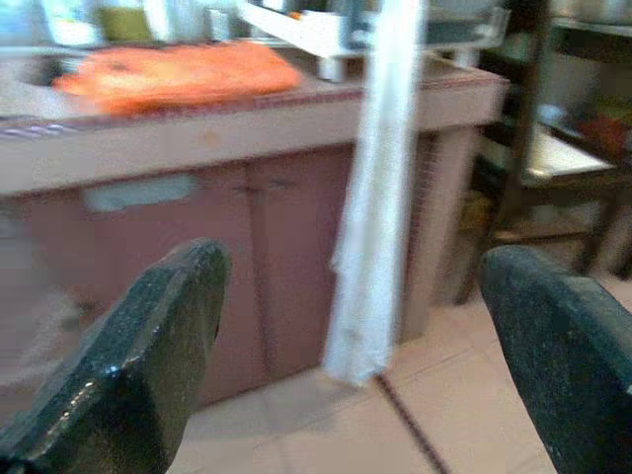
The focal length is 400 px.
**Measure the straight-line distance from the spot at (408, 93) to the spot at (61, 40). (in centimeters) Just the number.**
73

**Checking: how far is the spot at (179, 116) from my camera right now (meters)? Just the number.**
0.50

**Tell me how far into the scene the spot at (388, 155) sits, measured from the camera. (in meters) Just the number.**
0.62

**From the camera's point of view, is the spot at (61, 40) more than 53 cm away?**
Yes.

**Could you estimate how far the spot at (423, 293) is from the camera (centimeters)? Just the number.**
101

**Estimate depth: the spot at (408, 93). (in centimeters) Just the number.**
56

